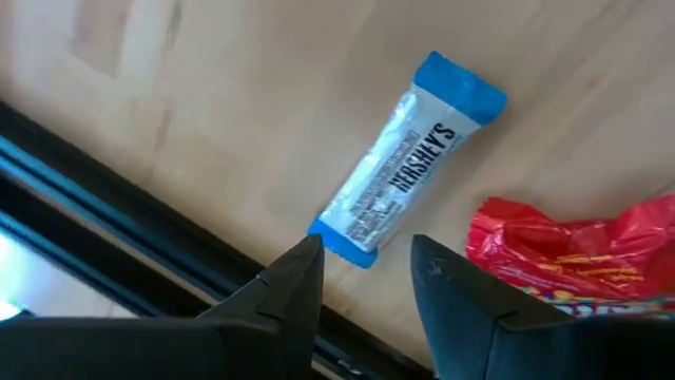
[request] From the camera's view, which side of the red packet at (x=576, y=252) faces away from the blue-and-white bar, right or left, so a sideways reach there won't hit the blue-and-white bar?
[reply] right
[request] Were the red packet at (x=576, y=252) and the blue-and-white bar swapped, would the camera then see the blue-and-white bar to the right or left of the red packet at (x=576, y=252)?
[reply] right
